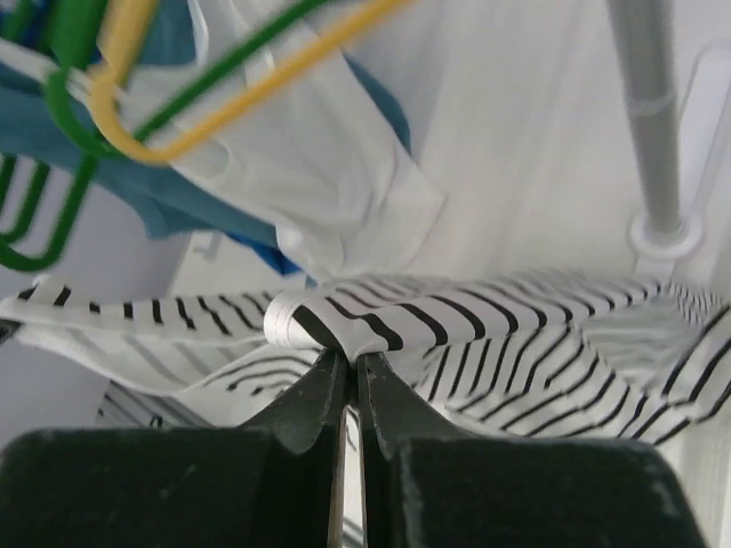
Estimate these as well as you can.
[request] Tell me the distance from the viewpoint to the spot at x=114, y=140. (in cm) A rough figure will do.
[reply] Estimated at 26 centimetres.
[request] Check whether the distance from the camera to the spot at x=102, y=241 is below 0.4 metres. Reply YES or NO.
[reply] NO
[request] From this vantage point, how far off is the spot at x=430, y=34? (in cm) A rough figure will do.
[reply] Estimated at 60 centimetres.
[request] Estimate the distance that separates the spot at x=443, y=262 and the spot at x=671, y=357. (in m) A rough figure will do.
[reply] Around 0.24 metres, point to point.
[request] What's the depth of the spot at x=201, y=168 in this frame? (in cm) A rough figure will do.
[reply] The spot at x=201, y=168 sits about 37 centimetres away.
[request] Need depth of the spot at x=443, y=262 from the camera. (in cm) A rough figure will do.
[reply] About 53 centimetres.
